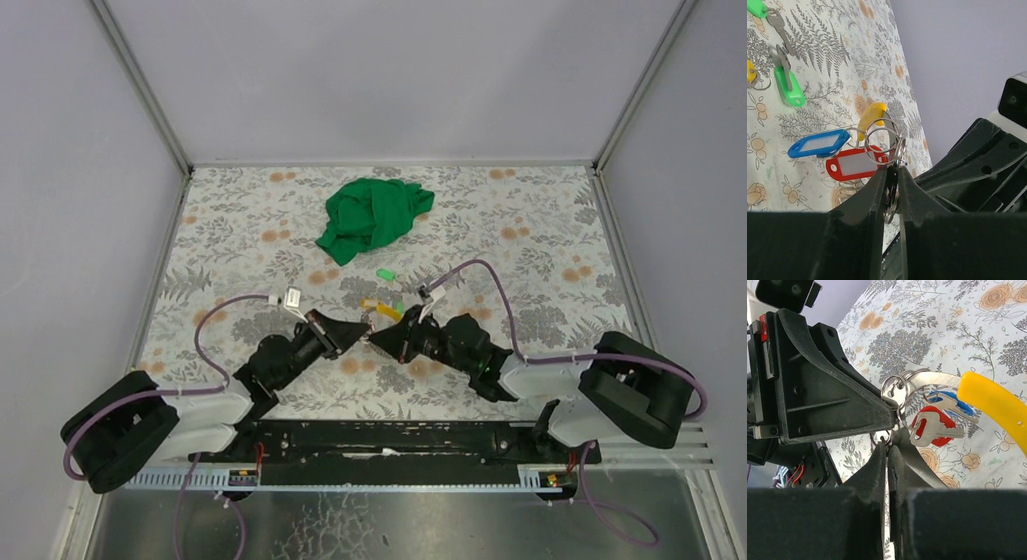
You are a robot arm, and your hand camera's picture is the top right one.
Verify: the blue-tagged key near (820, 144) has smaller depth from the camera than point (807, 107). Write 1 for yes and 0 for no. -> 1
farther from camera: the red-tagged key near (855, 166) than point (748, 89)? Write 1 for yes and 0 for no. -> 0
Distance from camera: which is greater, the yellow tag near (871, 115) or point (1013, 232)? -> The yellow tag near (871, 115), I'd say.
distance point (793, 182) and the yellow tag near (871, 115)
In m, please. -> That's roughly 0.125 m.
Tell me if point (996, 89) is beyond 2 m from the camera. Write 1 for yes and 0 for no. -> 0
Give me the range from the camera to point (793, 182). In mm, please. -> About 231 mm from the camera.
